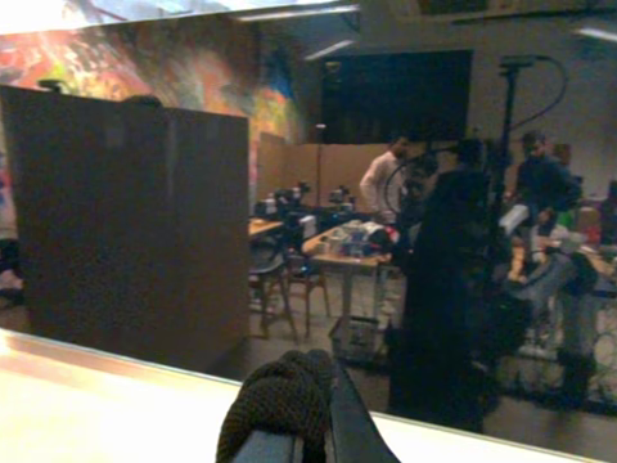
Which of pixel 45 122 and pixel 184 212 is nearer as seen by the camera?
pixel 184 212

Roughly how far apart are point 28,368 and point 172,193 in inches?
13.66

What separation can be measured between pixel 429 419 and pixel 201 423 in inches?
10.69

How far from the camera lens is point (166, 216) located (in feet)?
1.796

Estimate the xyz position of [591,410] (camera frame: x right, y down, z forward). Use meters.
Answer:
(0.277, 0.175, 0.396)

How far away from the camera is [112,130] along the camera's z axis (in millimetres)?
559

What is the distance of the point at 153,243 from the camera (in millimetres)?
561

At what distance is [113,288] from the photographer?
0.596 meters

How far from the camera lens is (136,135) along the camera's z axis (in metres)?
0.547

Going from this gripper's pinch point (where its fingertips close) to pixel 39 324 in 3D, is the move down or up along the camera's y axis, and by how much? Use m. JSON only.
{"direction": "down", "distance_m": 0.113}

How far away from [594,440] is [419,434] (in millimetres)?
170

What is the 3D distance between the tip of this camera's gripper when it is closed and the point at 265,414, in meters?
0.028

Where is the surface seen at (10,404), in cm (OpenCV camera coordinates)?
(-44.4, 25.8, 62.8)

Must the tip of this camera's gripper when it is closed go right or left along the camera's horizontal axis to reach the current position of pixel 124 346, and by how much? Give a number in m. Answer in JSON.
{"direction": "left", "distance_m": 0.268}

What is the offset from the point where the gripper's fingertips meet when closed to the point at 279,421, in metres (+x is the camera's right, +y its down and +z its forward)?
(-0.006, -0.004, -0.030)

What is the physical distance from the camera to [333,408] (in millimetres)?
69

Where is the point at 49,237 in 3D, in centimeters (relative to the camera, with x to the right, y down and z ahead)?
(-38.6, 0.9, 62.9)

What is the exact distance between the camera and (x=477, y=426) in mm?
434

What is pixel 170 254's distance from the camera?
553 mm

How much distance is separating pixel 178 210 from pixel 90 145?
162 mm

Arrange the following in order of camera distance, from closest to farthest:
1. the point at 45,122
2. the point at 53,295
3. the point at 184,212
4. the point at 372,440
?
the point at 372,440 → the point at 184,212 → the point at 45,122 → the point at 53,295

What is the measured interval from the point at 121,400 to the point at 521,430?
483 mm

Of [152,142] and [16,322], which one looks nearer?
[152,142]

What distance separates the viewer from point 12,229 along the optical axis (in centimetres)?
65.7

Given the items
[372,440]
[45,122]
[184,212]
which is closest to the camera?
[372,440]

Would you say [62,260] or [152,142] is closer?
[152,142]

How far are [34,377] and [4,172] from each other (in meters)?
0.309
